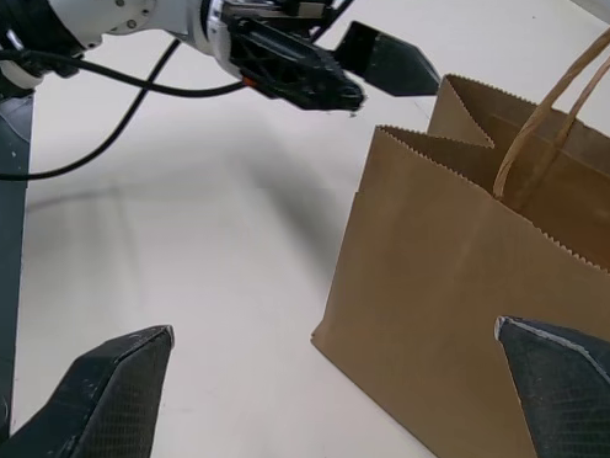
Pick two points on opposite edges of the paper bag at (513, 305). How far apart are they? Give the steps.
Real span ≈ 18.5 cm
Endpoints: (439, 457), (599, 133)
Span in pixels = sqrt((599 - 439)^2 + (457 - 133)^2) = 361 px
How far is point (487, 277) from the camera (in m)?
0.183
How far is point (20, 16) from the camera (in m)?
0.272
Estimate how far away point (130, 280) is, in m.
0.324
